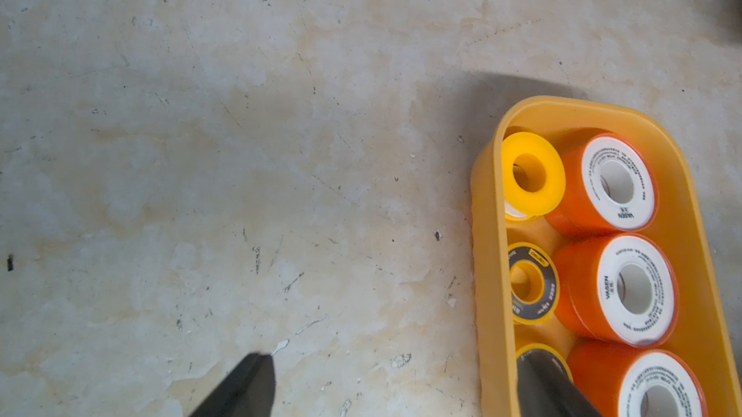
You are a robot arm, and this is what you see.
Checking the end white spool at (618, 178) against the yellow spool at (532, 162), the one nearer my gripper is the yellow spool.
From the fingertips, the distance to the sealing tape at (642, 388) comes to 0.211 m.
